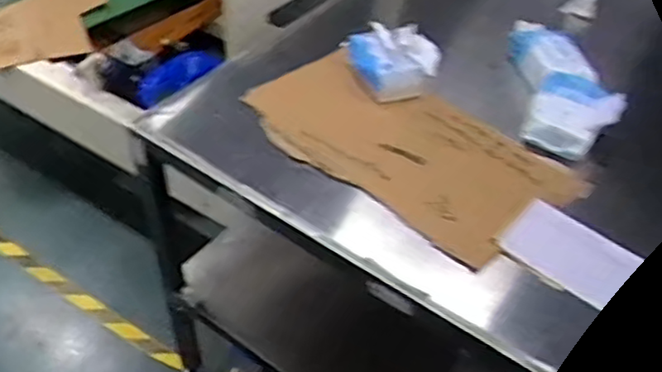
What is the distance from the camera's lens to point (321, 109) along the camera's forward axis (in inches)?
44.21

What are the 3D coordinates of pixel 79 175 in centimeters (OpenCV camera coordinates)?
(-80.7, -3.3, 210.4)

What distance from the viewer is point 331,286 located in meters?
1.26

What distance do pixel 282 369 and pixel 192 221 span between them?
0.82 metres

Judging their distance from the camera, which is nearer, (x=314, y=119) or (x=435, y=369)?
(x=314, y=119)

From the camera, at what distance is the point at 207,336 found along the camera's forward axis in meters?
1.56

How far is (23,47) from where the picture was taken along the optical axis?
6.940 feet

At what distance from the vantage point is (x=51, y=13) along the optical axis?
214.6 centimetres

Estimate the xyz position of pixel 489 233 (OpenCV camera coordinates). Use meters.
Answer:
(0.230, 0.069, 0.949)

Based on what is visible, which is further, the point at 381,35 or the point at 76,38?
the point at 76,38

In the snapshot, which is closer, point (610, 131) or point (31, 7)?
point (610, 131)

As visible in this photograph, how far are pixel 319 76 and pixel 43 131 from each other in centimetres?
131.8

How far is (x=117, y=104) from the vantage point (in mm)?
1871

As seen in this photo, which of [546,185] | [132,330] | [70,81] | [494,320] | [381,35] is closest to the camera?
[494,320]

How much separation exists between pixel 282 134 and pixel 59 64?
1.25 m

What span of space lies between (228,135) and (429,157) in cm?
32.7

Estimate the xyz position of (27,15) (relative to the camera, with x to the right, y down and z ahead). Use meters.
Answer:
(-0.979, -0.552, 2.113)

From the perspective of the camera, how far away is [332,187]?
1.02 m

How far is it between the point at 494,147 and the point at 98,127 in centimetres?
130.0

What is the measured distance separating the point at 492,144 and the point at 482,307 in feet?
1.10

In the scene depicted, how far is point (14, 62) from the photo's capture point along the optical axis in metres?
2.14

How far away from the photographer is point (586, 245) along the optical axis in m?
0.92

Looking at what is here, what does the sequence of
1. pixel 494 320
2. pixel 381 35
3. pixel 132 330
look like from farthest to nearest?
pixel 132 330
pixel 381 35
pixel 494 320
